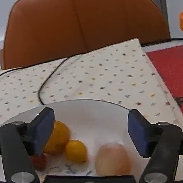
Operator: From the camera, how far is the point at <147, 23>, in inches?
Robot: Maybe 24.1 in.
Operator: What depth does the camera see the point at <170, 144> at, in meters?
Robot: About 0.081 m from the camera.
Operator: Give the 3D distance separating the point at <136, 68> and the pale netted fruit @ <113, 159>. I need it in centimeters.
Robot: Around 23.6 cm, point to point.
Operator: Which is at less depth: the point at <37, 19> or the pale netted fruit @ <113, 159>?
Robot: The pale netted fruit @ <113, 159> is the nearer one.
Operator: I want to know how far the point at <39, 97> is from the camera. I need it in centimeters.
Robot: The point at <39, 97> sits about 38.4 cm away.
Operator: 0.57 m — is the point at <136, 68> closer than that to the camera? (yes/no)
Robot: Yes
